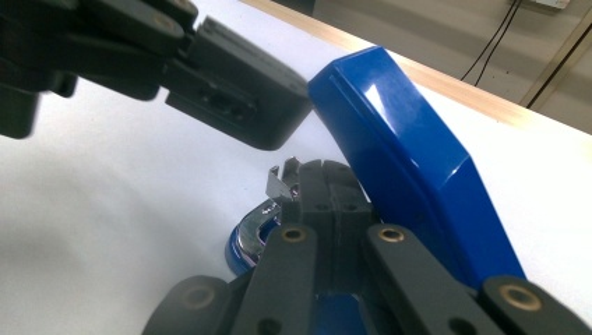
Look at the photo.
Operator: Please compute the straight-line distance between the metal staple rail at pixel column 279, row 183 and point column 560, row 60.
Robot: 135.5 cm
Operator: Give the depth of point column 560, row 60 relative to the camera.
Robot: 103.5 cm
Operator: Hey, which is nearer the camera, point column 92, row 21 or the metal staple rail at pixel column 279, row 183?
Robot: point column 92, row 21
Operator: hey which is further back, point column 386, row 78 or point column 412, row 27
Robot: point column 412, row 27
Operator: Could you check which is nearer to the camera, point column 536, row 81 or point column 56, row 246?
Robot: point column 56, row 246
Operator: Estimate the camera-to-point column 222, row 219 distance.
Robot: 15.0 cm
